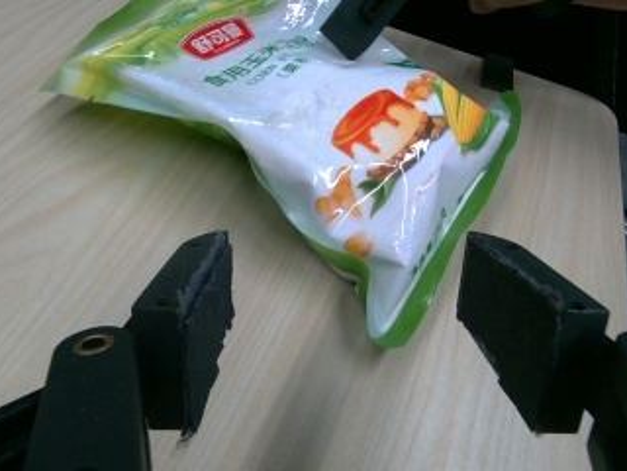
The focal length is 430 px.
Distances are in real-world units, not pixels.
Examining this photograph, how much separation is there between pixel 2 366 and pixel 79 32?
213 millimetres

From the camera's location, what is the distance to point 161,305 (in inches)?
2.69

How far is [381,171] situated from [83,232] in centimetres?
12.6

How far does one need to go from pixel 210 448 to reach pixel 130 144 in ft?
0.489

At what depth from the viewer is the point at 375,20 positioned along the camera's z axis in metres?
0.207

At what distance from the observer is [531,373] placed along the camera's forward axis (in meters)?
0.078

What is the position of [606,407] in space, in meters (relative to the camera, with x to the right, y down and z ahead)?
(0.047, 0.028, 0.068)

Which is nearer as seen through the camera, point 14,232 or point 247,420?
point 247,420

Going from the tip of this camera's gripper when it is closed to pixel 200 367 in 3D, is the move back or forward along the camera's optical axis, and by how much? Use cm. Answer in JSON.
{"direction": "back", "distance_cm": 3.9}

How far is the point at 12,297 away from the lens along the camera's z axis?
0.157 metres

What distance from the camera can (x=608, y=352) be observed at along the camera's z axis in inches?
2.73

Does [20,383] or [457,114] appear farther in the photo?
[457,114]

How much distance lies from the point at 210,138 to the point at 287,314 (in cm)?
10.7

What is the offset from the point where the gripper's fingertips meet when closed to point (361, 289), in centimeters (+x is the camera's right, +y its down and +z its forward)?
(1.0, 1.4, 5.5)

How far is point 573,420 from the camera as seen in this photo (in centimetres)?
7.5

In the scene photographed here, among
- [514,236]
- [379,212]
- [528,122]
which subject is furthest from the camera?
[528,122]

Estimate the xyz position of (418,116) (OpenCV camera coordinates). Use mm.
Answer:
(44, -49, 177)

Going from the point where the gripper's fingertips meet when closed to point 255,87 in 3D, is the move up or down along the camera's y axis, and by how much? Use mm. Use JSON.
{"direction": "up", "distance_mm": 72}

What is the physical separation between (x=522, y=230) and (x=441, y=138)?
0.240 feet

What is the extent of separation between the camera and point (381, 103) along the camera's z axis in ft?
0.583

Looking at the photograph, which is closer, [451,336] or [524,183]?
[451,336]

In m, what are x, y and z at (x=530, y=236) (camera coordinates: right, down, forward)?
(0.107, 0.001, 0.211)

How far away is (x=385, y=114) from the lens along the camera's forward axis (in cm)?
17.6

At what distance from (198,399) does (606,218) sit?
0.775 ft

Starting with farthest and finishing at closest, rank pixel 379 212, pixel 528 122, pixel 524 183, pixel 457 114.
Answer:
pixel 528 122 > pixel 524 183 > pixel 457 114 > pixel 379 212

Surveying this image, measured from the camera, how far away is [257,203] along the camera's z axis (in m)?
0.200

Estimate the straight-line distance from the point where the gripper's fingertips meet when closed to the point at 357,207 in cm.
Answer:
5.1
